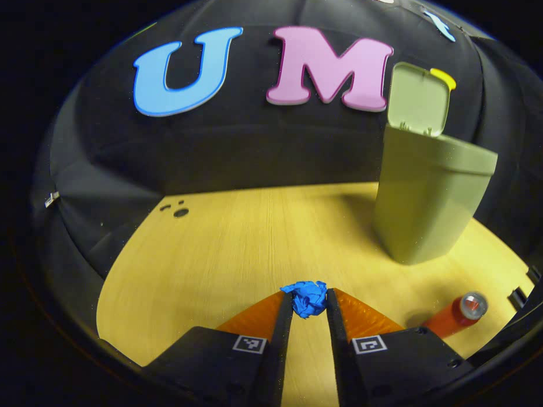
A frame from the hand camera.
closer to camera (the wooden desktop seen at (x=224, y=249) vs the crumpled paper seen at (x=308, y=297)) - the crumpled paper
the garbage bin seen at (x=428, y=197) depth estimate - 22 cm
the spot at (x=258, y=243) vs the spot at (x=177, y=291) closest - the spot at (x=177, y=291)
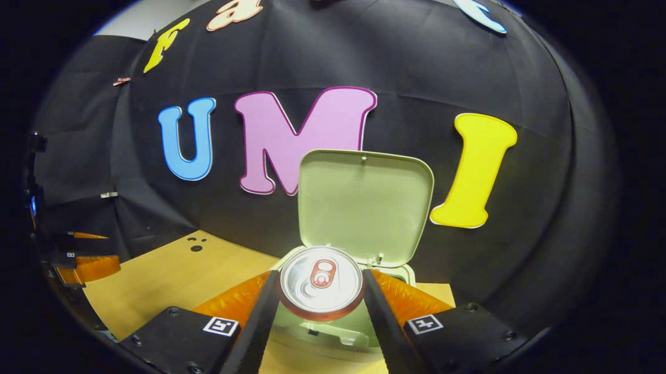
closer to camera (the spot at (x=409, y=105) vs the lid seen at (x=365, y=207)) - the lid seen at (x=365, y=207)
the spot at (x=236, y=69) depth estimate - 41 cm
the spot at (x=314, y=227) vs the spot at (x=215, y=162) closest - the spot at (x=314, y=227)
